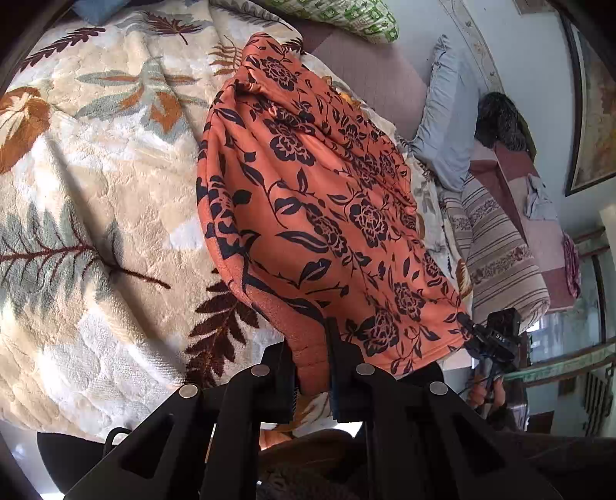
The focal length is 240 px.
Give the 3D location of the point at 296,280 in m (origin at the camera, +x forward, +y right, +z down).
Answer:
(0.154, -0.007, 0.012)

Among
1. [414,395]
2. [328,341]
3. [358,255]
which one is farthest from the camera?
[358,255]

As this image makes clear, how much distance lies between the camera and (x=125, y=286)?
104 mm

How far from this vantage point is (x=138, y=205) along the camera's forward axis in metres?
0.115

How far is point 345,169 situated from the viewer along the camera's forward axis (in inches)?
8.90

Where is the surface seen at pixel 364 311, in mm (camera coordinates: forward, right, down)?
(180, 44, 39)

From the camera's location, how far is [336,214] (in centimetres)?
20.8

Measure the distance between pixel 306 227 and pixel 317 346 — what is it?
0.092 meters

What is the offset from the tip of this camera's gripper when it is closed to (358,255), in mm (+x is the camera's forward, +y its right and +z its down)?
(79, 46, -40)

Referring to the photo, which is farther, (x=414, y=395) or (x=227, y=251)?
(x=227, y=251)

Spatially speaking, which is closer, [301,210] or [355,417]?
[355,417]

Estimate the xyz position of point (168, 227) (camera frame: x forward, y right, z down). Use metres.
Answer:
(0.126, -0.084, -0.020)

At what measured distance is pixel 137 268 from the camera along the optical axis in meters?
0.111

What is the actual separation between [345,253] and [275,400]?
0.142 meters

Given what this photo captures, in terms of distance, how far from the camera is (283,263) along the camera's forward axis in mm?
152

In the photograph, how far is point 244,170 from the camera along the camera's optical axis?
0.496 ft

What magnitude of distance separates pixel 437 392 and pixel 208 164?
157 millimetres

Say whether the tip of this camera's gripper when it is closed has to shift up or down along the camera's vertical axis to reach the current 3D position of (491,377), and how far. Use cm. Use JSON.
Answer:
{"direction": "down", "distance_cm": 15.0}

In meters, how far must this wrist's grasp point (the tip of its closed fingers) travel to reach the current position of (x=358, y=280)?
0.076

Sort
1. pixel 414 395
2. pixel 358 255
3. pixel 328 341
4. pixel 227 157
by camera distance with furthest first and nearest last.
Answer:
pixel 358 255, pixel 227 157, pixel 328 341, pixel 414 395

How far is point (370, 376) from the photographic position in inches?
2.87

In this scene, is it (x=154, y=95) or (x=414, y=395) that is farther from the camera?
(x=154, y=95)

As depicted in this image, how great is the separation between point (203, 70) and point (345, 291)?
25.2 cm

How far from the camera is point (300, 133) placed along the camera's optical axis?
21.6 cm

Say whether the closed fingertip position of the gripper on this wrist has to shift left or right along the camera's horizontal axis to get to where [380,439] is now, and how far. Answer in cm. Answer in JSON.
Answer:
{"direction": "right", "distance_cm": 1.9}

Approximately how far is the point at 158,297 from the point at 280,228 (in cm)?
8.9

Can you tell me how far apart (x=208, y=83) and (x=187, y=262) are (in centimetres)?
17.5
